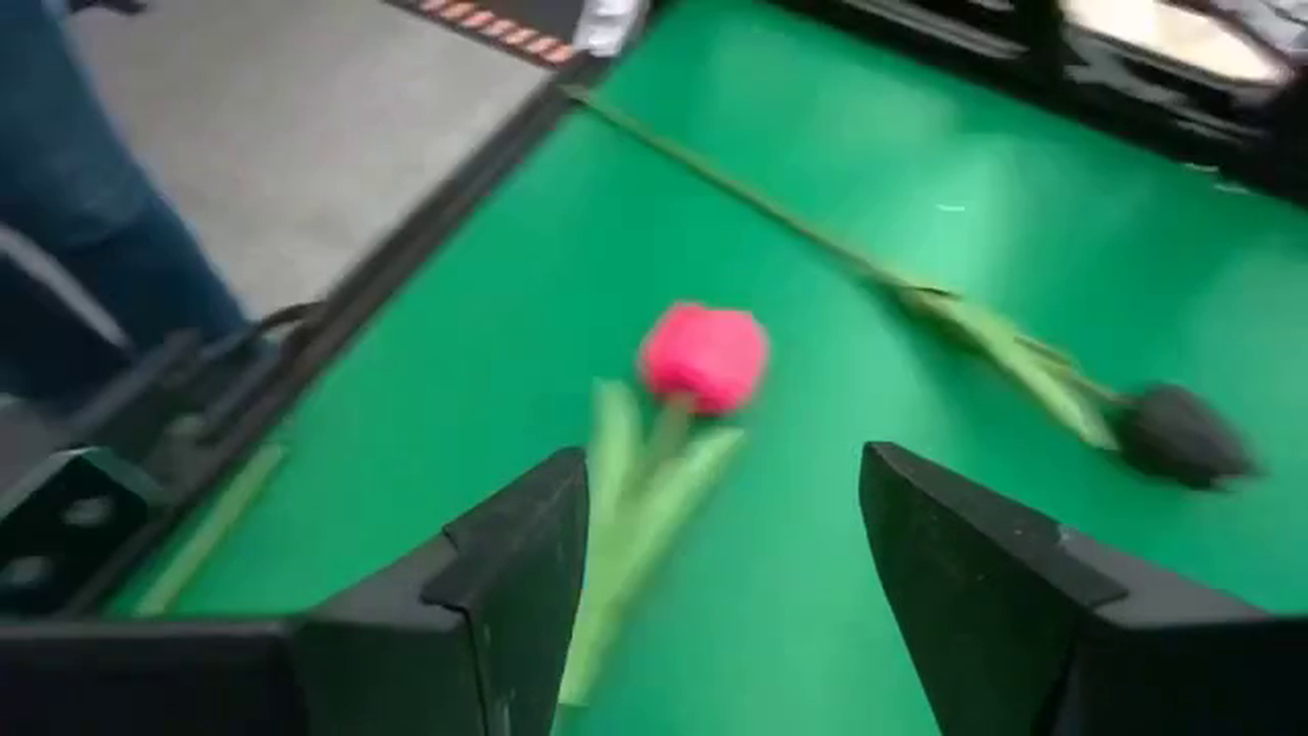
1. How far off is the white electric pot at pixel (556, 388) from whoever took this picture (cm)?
No white electric pot in view
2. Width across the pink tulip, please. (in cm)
4.5 cm
